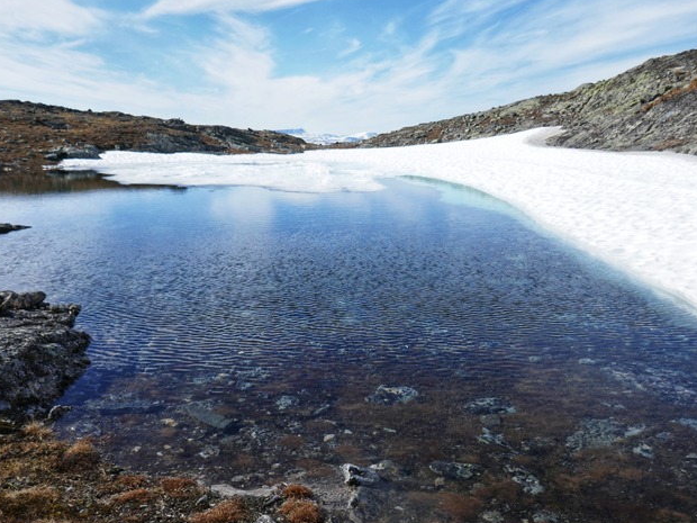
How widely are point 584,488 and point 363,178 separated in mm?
49983

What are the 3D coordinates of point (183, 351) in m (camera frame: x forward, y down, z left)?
(11.61, 2.28, 4.16)

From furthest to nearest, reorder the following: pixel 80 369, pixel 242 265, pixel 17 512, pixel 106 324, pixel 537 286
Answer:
pixel 242 265, pixel 537 286, pixel 106 324, pixel 80 369, pixel 17 512

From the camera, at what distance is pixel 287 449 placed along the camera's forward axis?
789 cm

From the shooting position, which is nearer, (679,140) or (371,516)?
(371,516)

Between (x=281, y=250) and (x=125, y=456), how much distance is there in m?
14.7

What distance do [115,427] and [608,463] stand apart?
28.3ft

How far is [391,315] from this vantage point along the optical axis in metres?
13.8

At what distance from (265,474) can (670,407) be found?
25.7 feet

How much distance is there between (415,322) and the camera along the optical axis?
13.3m

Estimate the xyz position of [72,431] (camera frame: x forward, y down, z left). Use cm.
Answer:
(839, 310, 504)

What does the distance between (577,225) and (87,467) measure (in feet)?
79.4

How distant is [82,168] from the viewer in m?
72.0

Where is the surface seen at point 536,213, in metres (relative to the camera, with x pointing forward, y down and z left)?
(29.13, -3.07, -11.98)

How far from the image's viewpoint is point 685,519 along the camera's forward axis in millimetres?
6223

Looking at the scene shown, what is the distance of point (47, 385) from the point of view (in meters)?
9.70

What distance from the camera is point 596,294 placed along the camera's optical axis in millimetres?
15341

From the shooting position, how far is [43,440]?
26.2ft

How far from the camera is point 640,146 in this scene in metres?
45.6

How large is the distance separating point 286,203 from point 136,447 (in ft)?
100

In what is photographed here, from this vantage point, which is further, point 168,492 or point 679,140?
point 679,140

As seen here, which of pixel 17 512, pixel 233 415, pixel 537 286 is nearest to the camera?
pixel 17 512

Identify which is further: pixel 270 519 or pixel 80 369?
pixel 80 369
